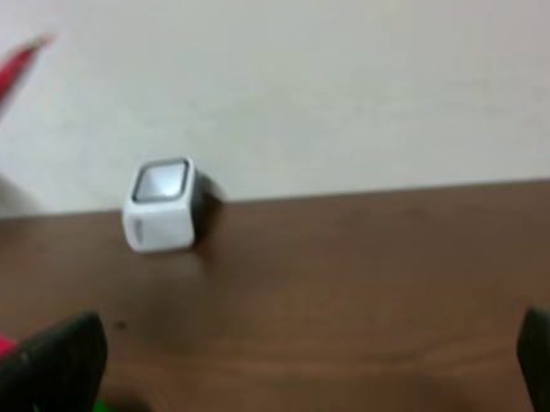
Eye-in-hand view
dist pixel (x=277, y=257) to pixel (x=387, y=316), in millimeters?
161 mm
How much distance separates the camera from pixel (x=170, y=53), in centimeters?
56.0 cm
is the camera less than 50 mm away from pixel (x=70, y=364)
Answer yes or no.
no
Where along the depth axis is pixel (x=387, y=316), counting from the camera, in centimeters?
37.6 cm
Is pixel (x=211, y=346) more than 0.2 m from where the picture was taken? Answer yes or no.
yes
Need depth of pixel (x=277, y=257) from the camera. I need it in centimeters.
49.5 cm
